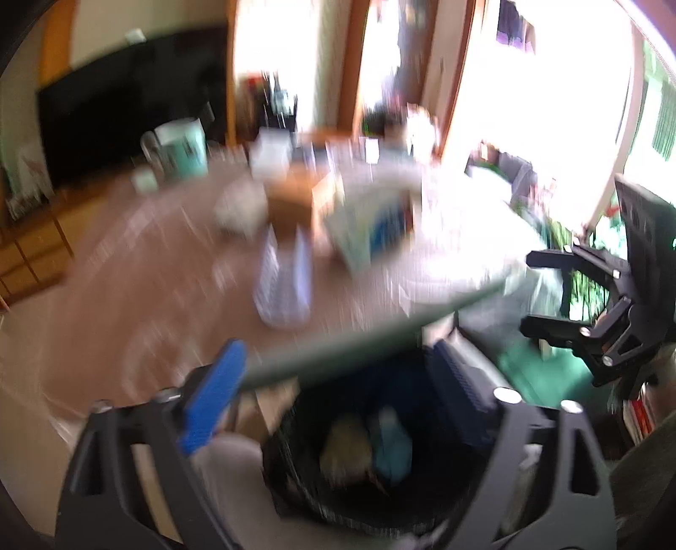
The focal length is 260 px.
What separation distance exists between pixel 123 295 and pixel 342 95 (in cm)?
193.2

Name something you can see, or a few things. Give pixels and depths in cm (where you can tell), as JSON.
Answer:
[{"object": "striped lilac packet", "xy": [283, 279]}, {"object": "black TV", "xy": [127, 97]}, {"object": "brown table", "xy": [127, 275], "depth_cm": 20.9}, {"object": "black trash bin", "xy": [296, 478], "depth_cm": 19.1}, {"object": "teal mug", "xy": [186, 148], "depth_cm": 33.0}]

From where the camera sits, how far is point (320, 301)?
22.2 centimetres

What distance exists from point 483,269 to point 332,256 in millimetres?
186

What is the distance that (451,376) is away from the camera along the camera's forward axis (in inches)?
3.46

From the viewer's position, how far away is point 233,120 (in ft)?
3.830

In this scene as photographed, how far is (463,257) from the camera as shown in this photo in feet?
0.963

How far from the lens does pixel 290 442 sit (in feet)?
0.707

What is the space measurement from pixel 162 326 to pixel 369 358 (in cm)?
17.3

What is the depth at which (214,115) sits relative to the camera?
1.101m

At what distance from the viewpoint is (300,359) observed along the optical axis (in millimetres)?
161

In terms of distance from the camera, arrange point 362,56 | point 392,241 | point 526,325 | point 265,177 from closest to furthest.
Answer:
1. point 526,325
2. point 392,241
3. point 265,177
4. point 362,56

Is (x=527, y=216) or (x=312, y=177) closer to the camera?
(x=312, y=177)

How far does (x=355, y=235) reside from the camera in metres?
0.221

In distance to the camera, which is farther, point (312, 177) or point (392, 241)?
point (312, 177)

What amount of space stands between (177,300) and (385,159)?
1.602ft

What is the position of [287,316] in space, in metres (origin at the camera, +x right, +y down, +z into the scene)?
(-0.038, 0.032, 0.203)

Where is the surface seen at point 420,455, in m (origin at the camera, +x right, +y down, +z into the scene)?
(0.129, 0.273, 0.312)
